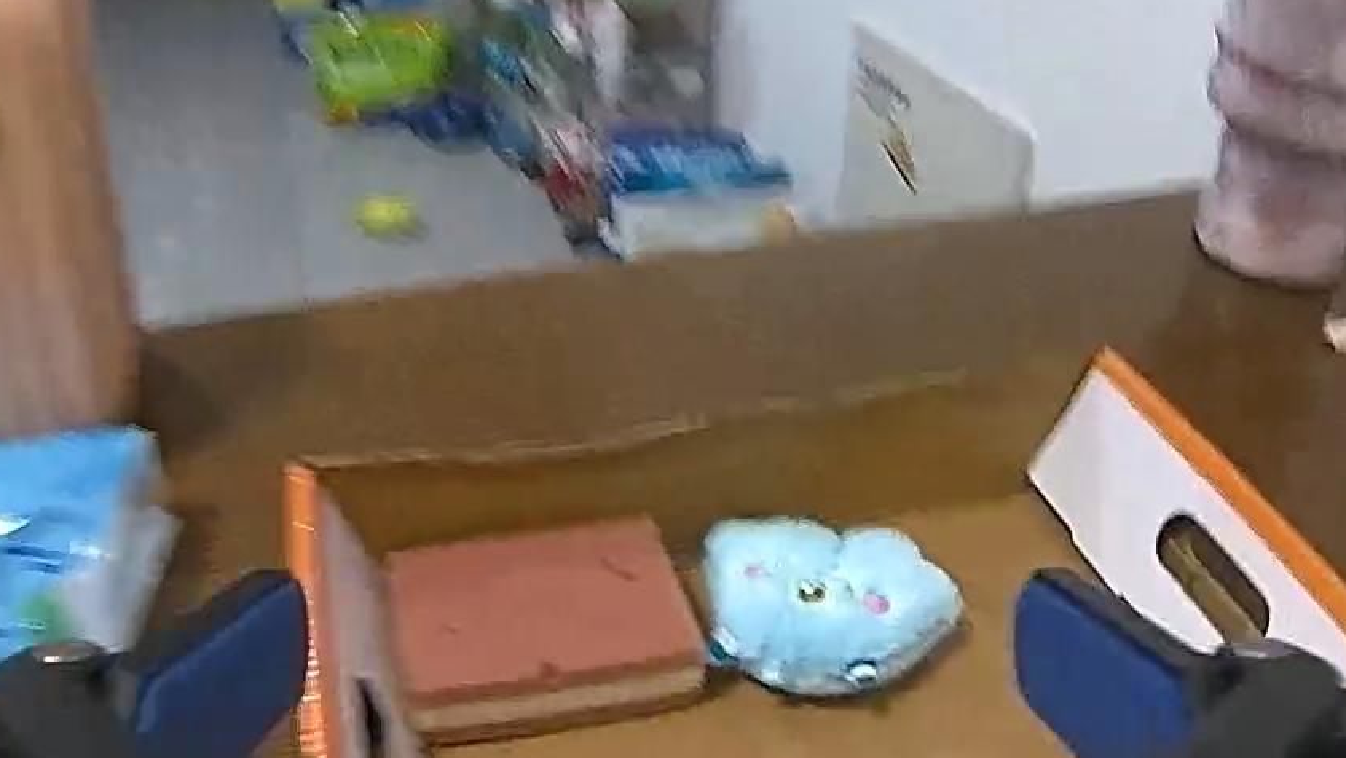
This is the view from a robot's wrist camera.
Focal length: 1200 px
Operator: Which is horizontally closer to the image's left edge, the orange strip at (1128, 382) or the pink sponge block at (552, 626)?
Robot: the pink sponge block
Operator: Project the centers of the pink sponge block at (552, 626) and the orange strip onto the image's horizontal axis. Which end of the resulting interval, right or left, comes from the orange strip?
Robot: right
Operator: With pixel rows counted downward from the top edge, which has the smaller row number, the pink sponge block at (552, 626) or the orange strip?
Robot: the orange strip
